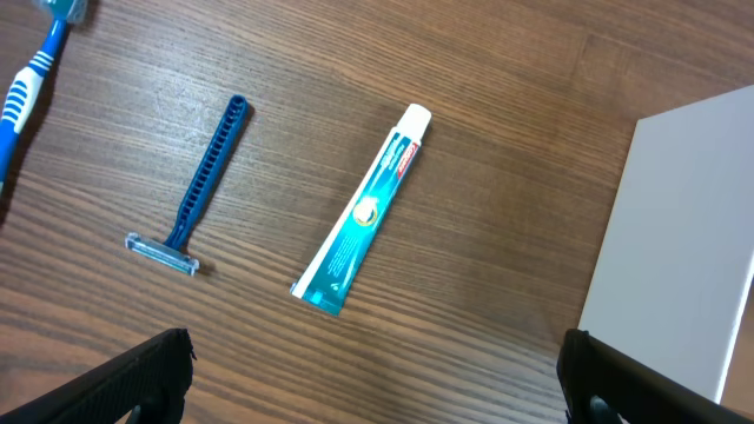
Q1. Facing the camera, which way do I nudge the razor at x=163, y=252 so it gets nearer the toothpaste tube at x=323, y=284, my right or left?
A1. left

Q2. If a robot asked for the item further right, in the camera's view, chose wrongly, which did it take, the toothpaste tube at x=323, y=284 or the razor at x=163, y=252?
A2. the razor

